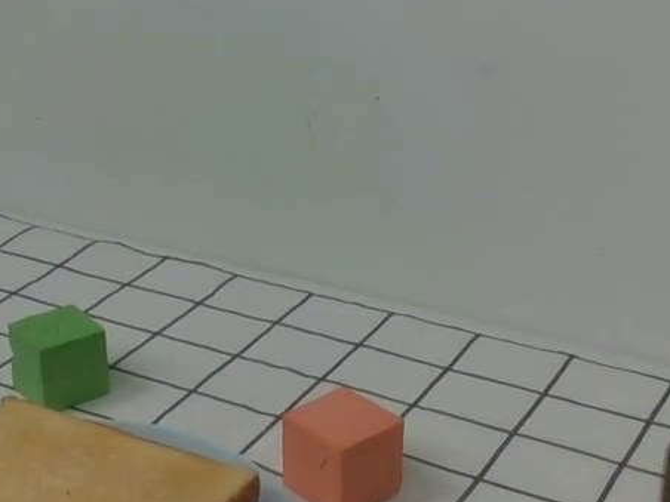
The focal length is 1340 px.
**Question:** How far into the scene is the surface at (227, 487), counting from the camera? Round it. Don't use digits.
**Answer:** Forty-nine centimetres.

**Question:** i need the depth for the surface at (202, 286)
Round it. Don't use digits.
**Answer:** Seventy-four centimetres.

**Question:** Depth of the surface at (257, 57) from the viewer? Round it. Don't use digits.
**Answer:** Seventy centimetres.

